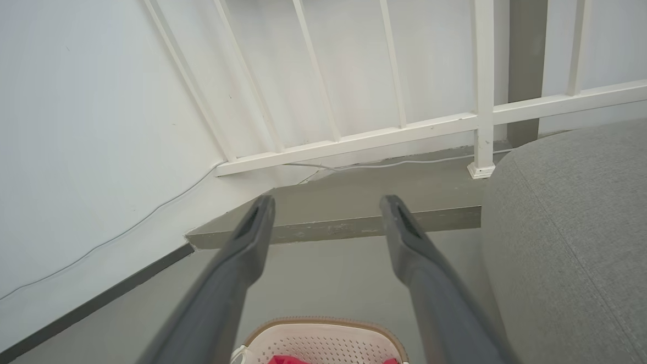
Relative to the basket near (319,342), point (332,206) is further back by 37.8 cm.
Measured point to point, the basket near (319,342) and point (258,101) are 63.5 cm apart.
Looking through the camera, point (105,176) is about 77.8 cm away.
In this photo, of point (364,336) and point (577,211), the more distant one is point (364,336).
